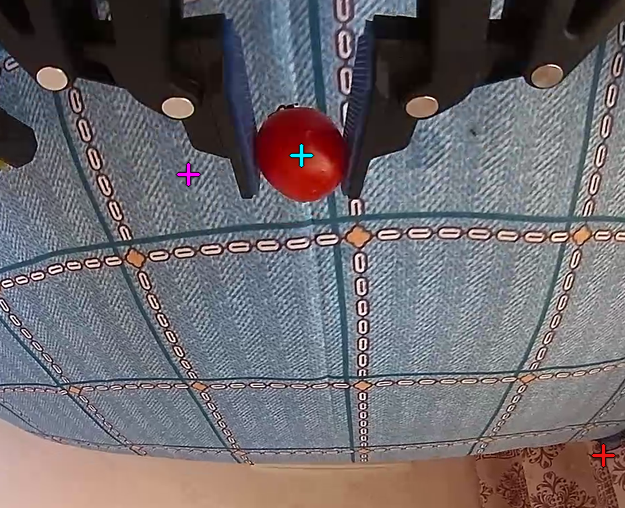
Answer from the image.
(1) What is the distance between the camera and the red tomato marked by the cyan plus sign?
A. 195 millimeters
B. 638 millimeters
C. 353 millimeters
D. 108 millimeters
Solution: D
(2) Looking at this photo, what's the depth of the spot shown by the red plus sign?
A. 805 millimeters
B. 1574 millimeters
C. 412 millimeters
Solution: C
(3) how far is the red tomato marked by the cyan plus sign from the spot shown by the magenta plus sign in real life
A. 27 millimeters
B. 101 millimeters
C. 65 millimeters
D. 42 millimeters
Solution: B
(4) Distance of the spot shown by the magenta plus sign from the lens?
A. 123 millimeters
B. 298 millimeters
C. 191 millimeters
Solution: C
